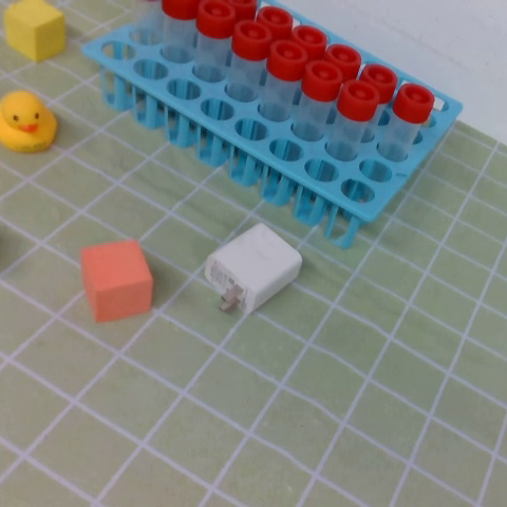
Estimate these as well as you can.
Direction check: does moving the yellow duck to the white charger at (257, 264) mean going left or right in the image?
=> right
Compared with the white charger, is the test tube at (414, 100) on the right or the left in the picture?
=> right
With the gripper camera view in mind, would the white charger be wider than 0.03 meters? (yes/no)
=> yes
Looking from the test tube in the image, is the white charger up or down?
=> down
Tell me whether the yellow duck needs to go down or up in the image to reach the white charger.
=> down
